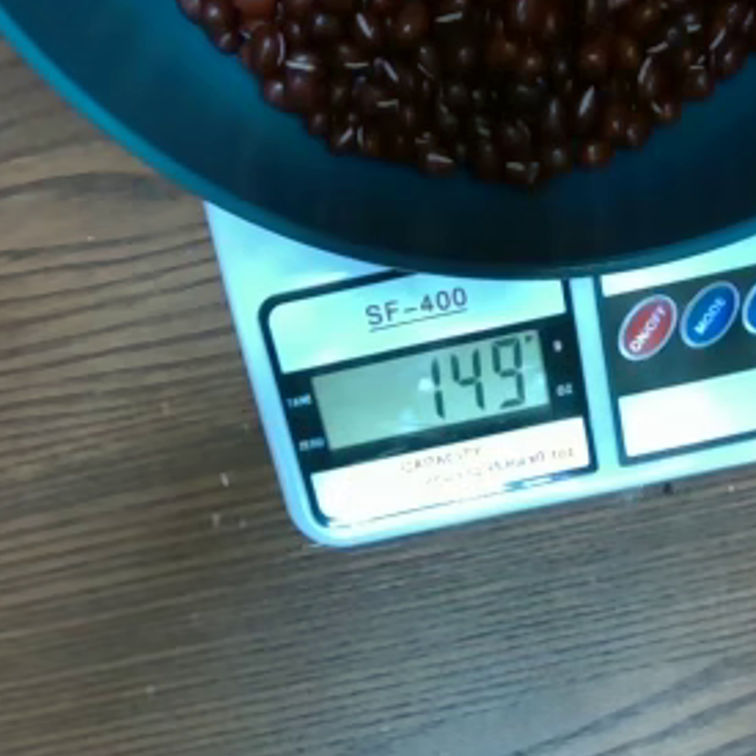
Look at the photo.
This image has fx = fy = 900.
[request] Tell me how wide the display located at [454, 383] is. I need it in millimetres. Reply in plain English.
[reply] The true width of the display located at [454, 383] is 16 mm.
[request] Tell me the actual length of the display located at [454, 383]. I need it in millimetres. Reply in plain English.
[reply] At full length, the display located at [454, 383] measures close to 52 mm.
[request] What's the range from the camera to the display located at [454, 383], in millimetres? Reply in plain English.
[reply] From where the picture was taken, the display located at [454, 383] is about 205 mm away.
